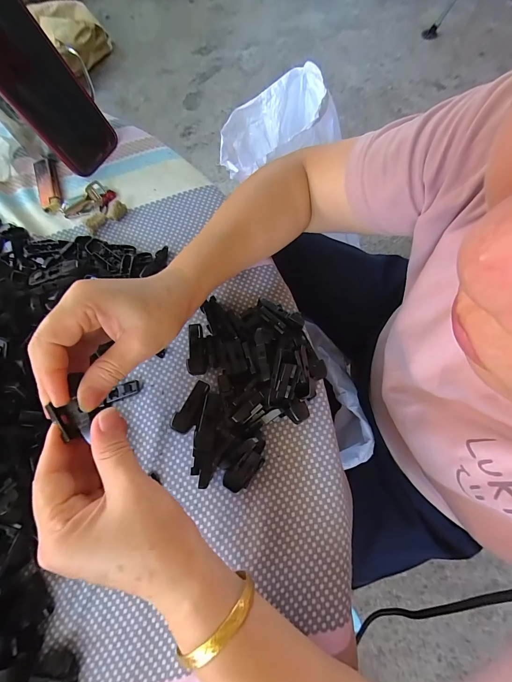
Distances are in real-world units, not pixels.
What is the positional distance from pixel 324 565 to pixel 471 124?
1.083 feet

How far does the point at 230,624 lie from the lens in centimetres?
16.7

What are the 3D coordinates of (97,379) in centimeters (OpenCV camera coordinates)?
(-9.9, 2.4, 18.8)

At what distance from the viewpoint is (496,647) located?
0.812 meters

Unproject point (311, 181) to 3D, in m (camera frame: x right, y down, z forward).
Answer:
(0.056, -0.161, 0.303)

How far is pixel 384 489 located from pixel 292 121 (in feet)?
2.775

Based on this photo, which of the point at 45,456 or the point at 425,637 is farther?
the point at 425,637

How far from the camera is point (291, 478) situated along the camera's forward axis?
25.4 cm

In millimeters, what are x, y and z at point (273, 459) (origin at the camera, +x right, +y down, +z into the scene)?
(15, 102, 259)

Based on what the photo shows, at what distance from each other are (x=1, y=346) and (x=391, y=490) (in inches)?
19.88

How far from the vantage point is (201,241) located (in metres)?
0.246

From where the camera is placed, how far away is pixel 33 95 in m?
0.321

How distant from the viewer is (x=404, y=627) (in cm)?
84.8

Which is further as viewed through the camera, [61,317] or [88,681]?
[88,681]

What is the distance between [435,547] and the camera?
42.7 cm

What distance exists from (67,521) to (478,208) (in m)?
0.318

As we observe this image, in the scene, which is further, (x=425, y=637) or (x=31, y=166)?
(x=425, y=637)

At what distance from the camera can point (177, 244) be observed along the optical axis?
335 millimetres

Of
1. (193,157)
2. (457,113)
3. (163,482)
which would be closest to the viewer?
(457,113)

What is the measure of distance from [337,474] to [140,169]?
1.352 ft

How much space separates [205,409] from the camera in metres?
0.256

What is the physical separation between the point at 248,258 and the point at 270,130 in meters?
0.676

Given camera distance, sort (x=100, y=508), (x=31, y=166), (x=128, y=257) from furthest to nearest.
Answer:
(x=31, y=166) → (x=128, y=257) → (x=100, y=508)
